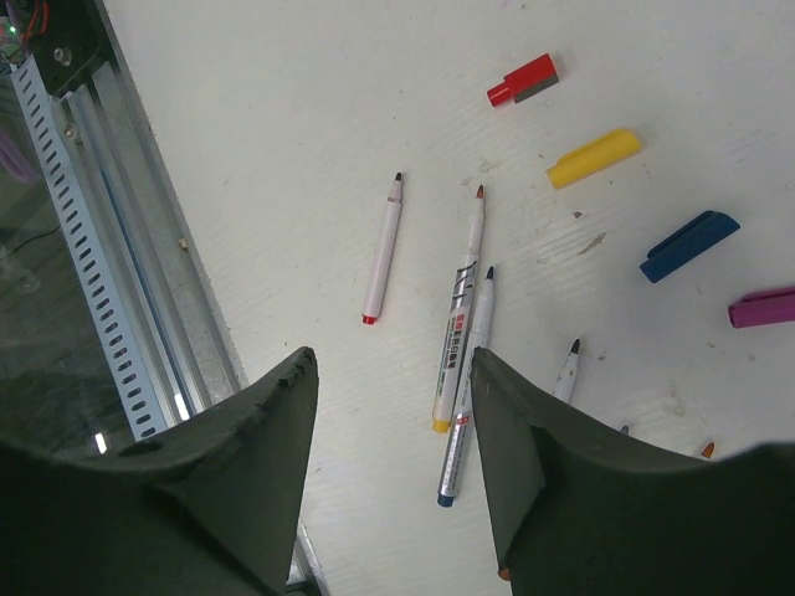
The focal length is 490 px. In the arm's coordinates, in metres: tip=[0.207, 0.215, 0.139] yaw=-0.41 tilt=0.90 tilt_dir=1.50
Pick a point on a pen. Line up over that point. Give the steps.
Pen: at (465, 276)
Spot straight below the gripper: (482, 325)
Offset right in the image ≈ -0.009 m
Offset up in the image ≈ 0.026 m
Image right, in the arm's axes = (cos(yaw), sin(yaw)) = (cos(-0.41), sin(-0.41)) = (0.917, -0.399)
Image up, in the arm's axes = (-sin(yaw), cos(yaw)) = (0.399, 0.917)
Move = offset right × image right + offset up × image up = -0.009 × (0.917, -0.399) + 0.026 × (0.399, 0.917) = (0.002, 0.027) m
New position = tip + move = (0.207, 0.215) + (0.002, 0.027) = (0.209, 0.242) m
Distance to move = √(0.002² + 0.027²) = 0.027 m
Lined up before the move (within 0.02 m)? 0.027 ≥ 0.02, so no
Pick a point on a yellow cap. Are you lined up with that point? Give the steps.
Yellow cap: at (619, 143)
Spot straight below the gripper: (482, 325)
Offset right in the image ≈ 0.065 m
Offset up in the image ≈ 0.088 m
Image right, in the arm's axes = (cos(yaw), sin(yaw)) = (cos(-0.41), sin(-0.41)) = (0.917, -0.399)
Image up, in the arm's axes = (-sin(yaw), cos(yaw)) = (0.399, 0.917)
Move = offset right × image right + offset up × image up = 0.065 × (0.917, -0.399) + 0.088 × (0.399, 0.917) = (0.095, 0.055) m
New position = tip + move = (0.207, 0.215) + (0.095, 0.055) = (0.302, 0.270) m
Distance to move = √(0.095² + 0.055²) = 0.110 m
Lined up (within 0.02 m)? 0.110 ≥ 0.02, so no
